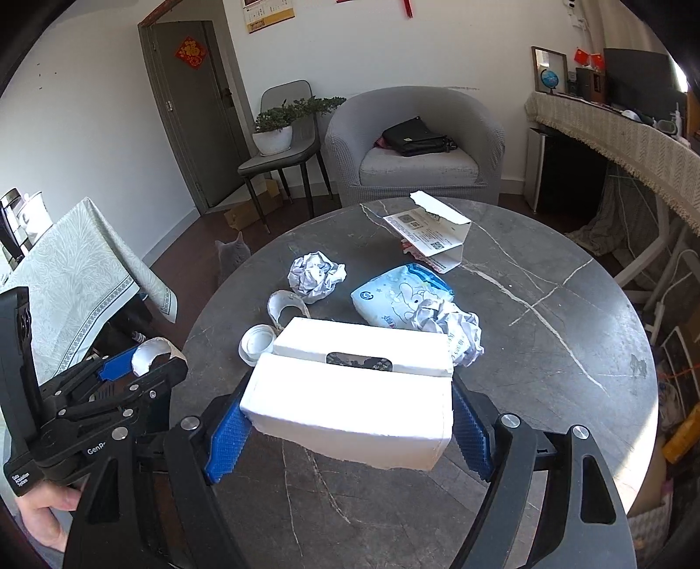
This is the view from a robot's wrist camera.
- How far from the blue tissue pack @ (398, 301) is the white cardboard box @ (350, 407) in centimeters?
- Around 14.2 cm.
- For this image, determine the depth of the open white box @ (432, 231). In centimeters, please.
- Estimated at 25.8 cm.
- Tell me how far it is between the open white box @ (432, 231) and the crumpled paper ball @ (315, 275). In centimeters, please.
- I'd say 12.5 cm.
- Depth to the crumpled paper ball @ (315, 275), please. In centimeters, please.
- It's about 23.6 cm away.
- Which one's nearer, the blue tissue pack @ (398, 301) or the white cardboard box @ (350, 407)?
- the white cardboard box
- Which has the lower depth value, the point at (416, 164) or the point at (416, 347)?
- The point at (416, 347) is the nearer one.
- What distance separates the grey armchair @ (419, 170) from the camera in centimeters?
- The depth is 92.6 cm.
